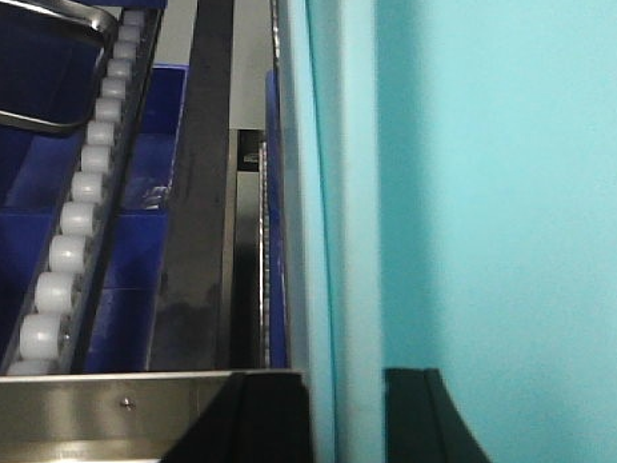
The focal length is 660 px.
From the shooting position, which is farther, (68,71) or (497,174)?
(68,71)

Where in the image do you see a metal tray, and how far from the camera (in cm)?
[5,51], 60.5 cm

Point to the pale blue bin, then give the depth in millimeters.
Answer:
(552, 198), 203 millimeters

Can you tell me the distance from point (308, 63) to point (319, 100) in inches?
0.43

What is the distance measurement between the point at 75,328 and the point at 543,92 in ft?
1.042

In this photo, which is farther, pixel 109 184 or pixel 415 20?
pixel 109 184

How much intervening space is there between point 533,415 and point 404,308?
0.159 ft

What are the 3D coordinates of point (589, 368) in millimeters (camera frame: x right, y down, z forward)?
(84, 41, 197)

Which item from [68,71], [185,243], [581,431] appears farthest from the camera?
[68,71]

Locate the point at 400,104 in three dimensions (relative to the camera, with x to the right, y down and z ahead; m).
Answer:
(0.028, -0.039, 0.203)

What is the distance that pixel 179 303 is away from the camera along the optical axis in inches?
15.83

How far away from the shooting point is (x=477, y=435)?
190 millimetres

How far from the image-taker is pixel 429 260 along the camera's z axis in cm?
19.7

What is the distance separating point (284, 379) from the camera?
0.107 metres

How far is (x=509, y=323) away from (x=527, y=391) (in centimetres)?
2.0

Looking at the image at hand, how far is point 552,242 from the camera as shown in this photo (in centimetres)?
20.1

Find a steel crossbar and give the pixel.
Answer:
(87, 415)

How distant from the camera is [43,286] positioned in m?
0.430

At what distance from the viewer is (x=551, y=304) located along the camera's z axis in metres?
0.198

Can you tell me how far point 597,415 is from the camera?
7.70 inches
